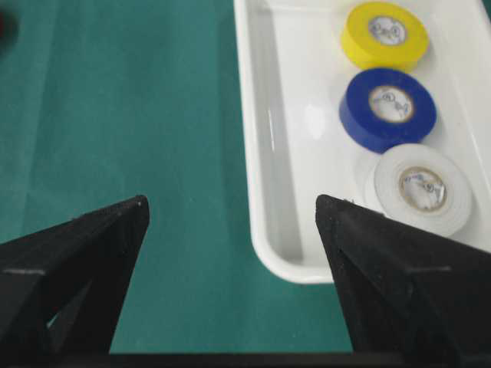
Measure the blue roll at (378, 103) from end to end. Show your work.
Actual size ≈ 7.3 cm
Edges: (353, 78), (417, 142)
Apparent size = √((417 − 353)² + (142 − 78)²) = 91 px
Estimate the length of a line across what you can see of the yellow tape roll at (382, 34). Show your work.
Actual size ≈ 7.6 cm
Edges: (342, 33), (427, 38)
Apparent size = √((427 − 342)² + (38 − 33)²) = 85 px
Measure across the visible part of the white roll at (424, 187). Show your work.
Actual size ≈ 7.6 cm
Edges: (373, 170), (471, 204)
Apparent size = √((471 − 373)² + (204 − 170)²) = 104 px
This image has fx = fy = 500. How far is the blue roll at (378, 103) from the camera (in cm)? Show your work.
Distance = focal length × actual size / apparent size = 500 × 7.3 / 91 = 40.1 cm
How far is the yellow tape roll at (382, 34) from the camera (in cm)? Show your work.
Distance = focal length × actual size / apparent size = 500 × 7.6 / 85 = 44.7 cm
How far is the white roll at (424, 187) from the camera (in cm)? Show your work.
Distance = focal length × actual size / apparent size = 500 × 7.6 / 104 = 36.5 cm
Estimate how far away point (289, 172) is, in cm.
37.6
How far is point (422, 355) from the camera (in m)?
0.09
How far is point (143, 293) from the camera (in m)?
0.32
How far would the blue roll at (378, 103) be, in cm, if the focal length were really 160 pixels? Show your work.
Distance = focal length × actual size / apparent size = 160 × 7.3 / 91 = 12.8 cm
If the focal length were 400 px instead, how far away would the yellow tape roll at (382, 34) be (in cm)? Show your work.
Distance = focal length × actual size / apparent size = 400 × 7.6 / 85 = 35.8 cm
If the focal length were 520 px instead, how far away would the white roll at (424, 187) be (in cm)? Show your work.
Distance = focal length × actual size / apparent size = 520 × 7.6 / 104 = 38.0 cm
